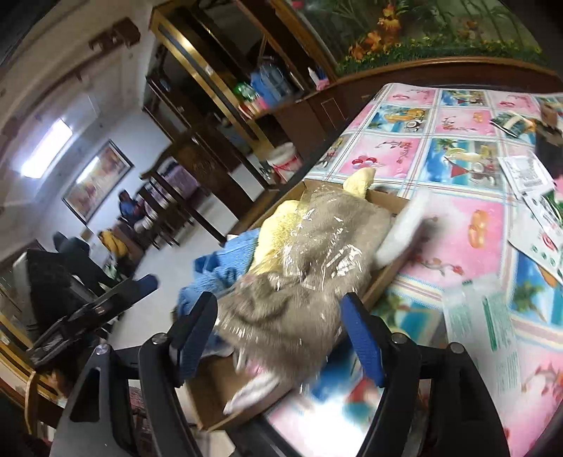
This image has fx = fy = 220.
What depth would a depth sensor at the camera report for the spot at pixel 123,108? A rough figure will do. Tell me briefly.
Maybe 10 ft.

Is the spot at pixel 136,315 out past 3.8 ft from the camera? Yes or no?
Yes

How far from the camera would you say the spot at pixel 336,123 is? A rough figure will do. Tell me briefly.
About 4 ft from the camera.

